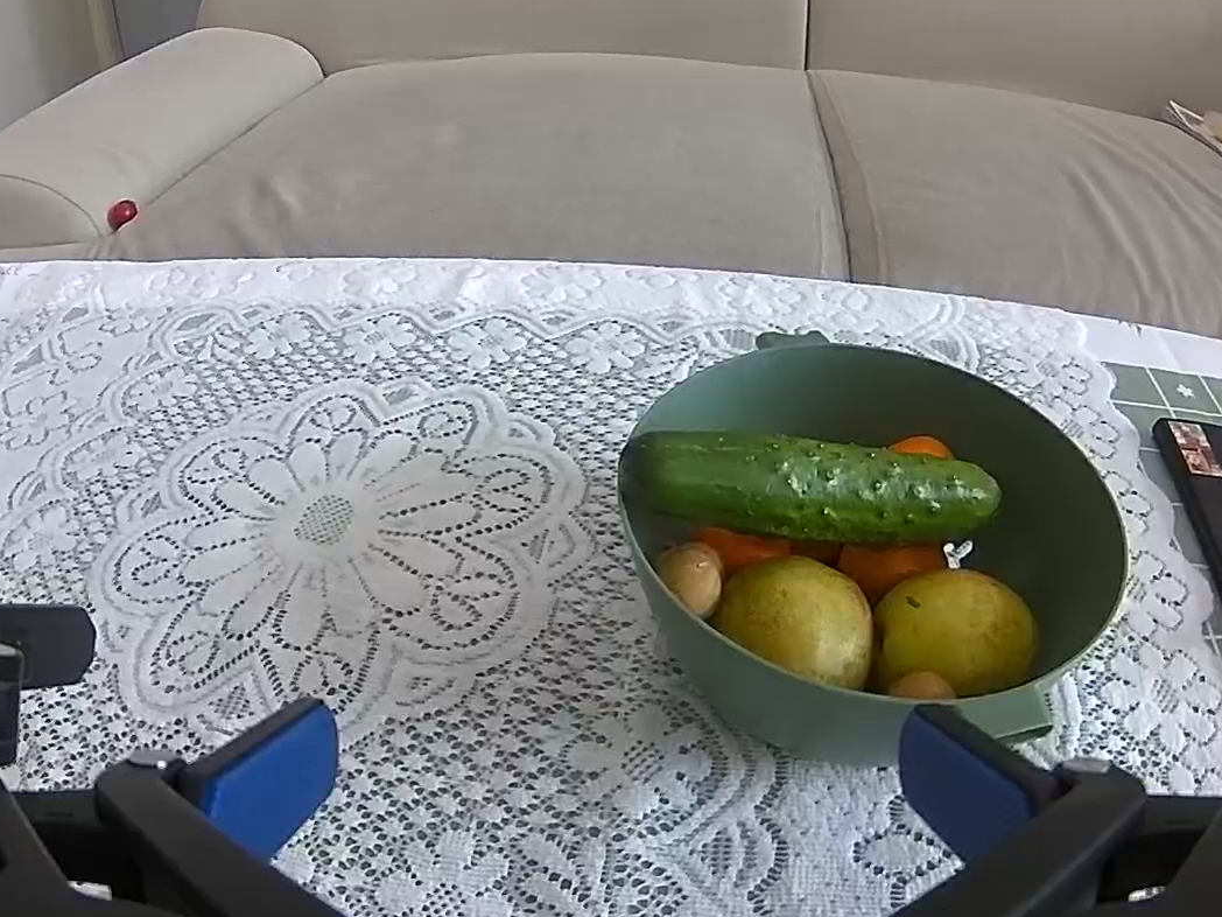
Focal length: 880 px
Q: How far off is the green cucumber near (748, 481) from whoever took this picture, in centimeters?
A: About 30.3 cm from the camera.
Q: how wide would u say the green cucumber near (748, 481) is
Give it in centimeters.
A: My estimate is 3.7 cm.
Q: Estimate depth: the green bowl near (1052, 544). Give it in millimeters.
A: Looks like 337 mm.
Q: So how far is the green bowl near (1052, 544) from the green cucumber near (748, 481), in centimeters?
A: Estimated: 14.4 cm.
